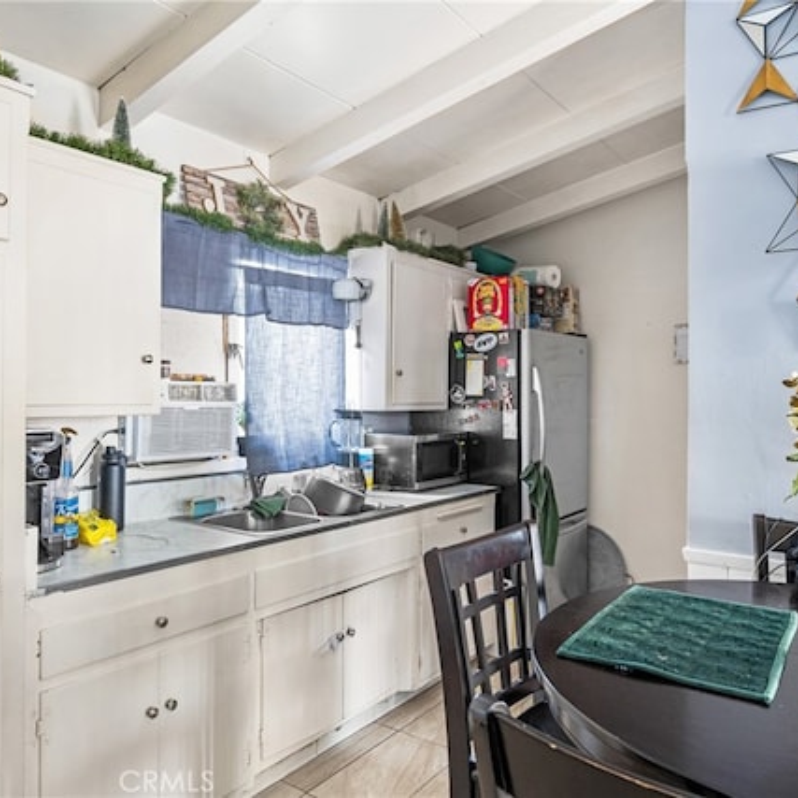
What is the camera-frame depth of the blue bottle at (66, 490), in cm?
204.9
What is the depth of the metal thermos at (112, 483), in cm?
227.0
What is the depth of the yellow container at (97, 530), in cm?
211.7
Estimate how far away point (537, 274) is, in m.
4.047
